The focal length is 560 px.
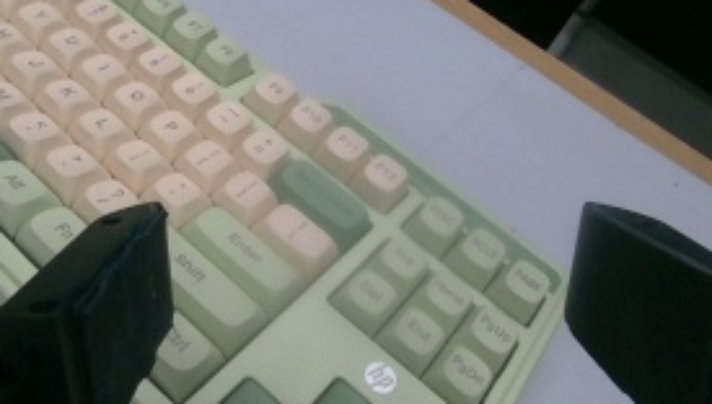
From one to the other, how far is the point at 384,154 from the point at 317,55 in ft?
0.39

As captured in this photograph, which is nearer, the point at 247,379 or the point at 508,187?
the point at 247,379

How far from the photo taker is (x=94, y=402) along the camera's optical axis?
6.7cm

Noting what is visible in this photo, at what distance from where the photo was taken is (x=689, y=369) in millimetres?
77

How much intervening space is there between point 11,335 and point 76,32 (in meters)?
0.19

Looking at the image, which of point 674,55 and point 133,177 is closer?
point 133,177

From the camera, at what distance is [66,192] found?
17.0 centimetres

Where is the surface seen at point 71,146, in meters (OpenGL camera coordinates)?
(-0.093, 0.018, -0.180)

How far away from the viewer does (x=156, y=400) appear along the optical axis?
0.472 ft

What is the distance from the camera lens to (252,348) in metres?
0.16

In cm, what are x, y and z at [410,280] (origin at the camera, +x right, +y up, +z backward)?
(1.8, -2.7, -19.0)

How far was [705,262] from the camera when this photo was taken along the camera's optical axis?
0.253ft

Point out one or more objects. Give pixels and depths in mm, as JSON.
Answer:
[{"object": "keyboard", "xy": [166, 154], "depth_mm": 196}]

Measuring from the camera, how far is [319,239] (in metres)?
0.19

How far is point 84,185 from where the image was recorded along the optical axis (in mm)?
172

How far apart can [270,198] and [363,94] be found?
14.4cm

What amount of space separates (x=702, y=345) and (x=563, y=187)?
0.27 meters

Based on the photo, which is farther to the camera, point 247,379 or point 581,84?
point 581,84
